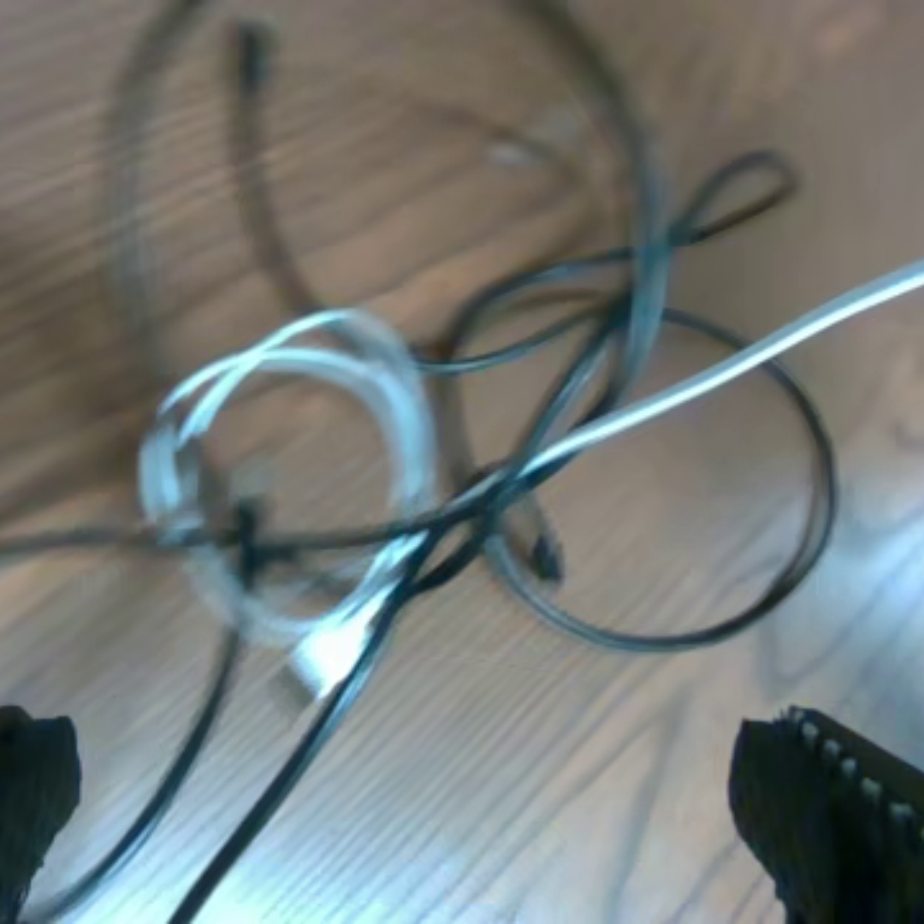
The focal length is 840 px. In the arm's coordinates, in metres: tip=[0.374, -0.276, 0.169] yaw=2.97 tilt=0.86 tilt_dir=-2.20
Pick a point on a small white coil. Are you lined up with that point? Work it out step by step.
Small white coil: at (301, 463)
Going straight down, the gripper lands at: (128, 728)
Gap right in the image ≈ 0.049 m
Gap up in the image ≈ 0.088 m
Image right, in the arm's axes = (cos(yaw), sin(yaw)) = (cos(2.97), sin(2.97)) = (-0.985, 0.171)
Image up, in the arm's axes = (-sin(yaw), cos(yaw)) = (-0.171, -0.985)
Move = gap right × image right + gap up × image up = 0.049 × (-0.985, 0.171) + 0.088 × (-0.171, -0.985) = (-0.063, -0.078) m
New position = tip + move = (0.374, -0.276) + (-0.063, -0.078) = (0.311, -0.354) m
Length of the move = √((-0.063)² + (-0.078)²) = 0.100 m
Lined up (within 0.02 m)? 0.100 ≥ 0.02, so no
